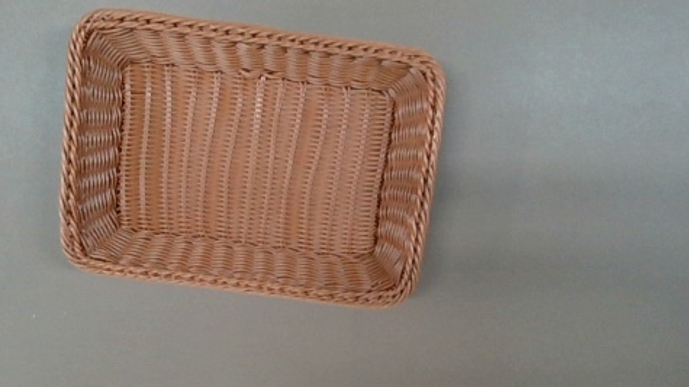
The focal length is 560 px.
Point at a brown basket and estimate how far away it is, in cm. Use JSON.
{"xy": [242, 158], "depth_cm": 57.6}
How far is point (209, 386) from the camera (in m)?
0.621
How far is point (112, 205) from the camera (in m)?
0.575
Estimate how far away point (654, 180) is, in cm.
59.2
